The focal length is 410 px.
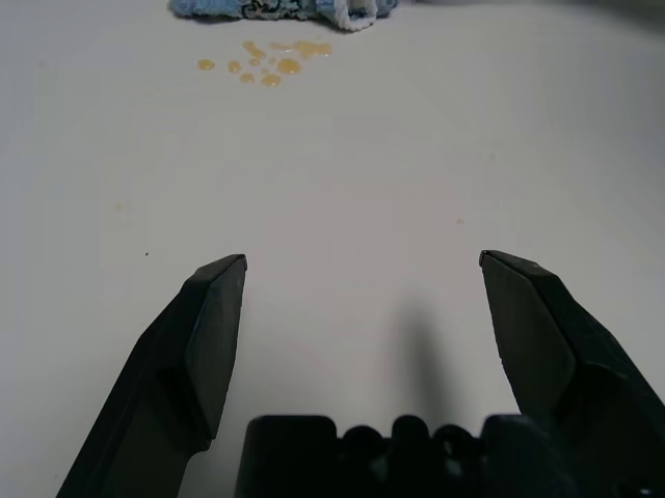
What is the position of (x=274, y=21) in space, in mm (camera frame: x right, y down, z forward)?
(-42, -166, 293)

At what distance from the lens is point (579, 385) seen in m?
0.080

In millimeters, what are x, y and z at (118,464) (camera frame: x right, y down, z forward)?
(-33, 33, 63)

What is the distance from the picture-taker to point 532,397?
9.4 cm

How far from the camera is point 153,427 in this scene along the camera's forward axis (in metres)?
0.073

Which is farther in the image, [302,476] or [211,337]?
[211,337]

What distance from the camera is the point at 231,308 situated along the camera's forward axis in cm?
10.9

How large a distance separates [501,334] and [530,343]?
17mm

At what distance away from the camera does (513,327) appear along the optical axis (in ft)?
0.348

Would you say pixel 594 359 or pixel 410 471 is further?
pixel 594 359

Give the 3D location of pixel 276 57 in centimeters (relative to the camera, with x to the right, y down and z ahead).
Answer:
(-3.6, -12.6, 26.6)

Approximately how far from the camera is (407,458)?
57 mm

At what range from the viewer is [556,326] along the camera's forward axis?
86 millimetres

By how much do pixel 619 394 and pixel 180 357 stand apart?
81 mm

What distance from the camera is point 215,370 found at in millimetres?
93

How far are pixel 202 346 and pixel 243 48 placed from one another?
241 mm

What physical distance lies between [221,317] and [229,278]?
0.012m

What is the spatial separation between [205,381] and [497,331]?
0.264 feet

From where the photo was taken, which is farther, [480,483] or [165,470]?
[165,470]

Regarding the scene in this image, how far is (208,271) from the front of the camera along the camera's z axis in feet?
0.348
